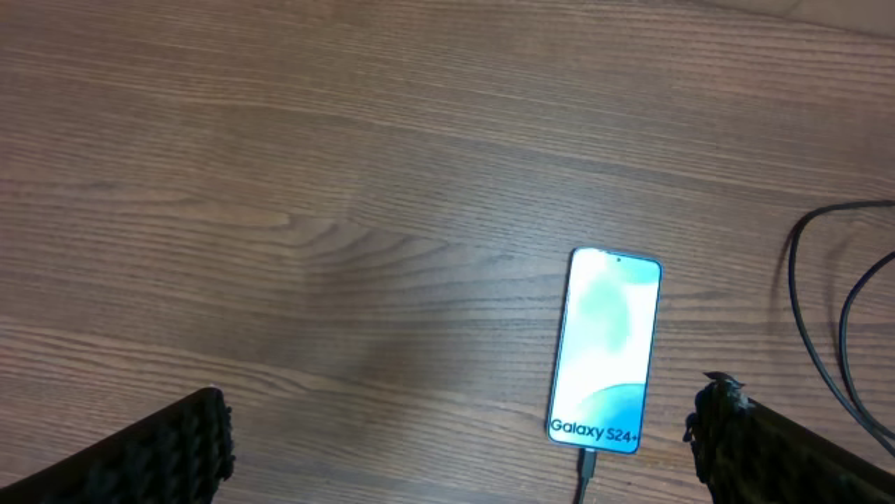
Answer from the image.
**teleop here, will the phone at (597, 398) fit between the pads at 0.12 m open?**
yep

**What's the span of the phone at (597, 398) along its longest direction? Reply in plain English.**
Estimated 0.157 m.

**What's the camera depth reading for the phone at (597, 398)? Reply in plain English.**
It's roughly 0.363 m from the lens.

